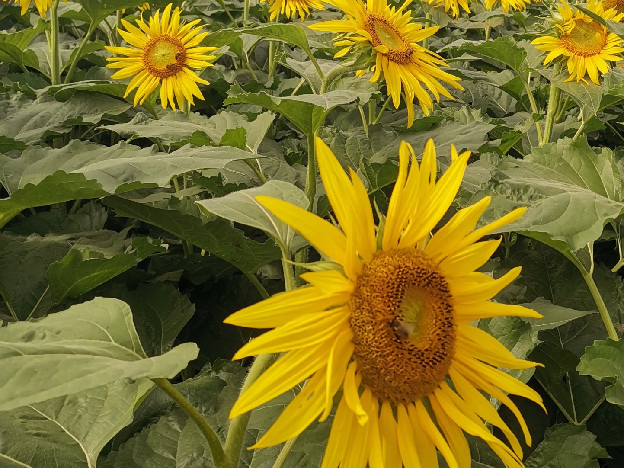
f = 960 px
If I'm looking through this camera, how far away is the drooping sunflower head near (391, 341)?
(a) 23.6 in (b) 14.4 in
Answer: a
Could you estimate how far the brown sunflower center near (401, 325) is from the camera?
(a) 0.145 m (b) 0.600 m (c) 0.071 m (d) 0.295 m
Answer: b
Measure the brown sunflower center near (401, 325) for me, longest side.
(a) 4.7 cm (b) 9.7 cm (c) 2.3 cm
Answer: b
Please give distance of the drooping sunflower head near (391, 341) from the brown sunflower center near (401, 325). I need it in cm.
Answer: 1.1 cm
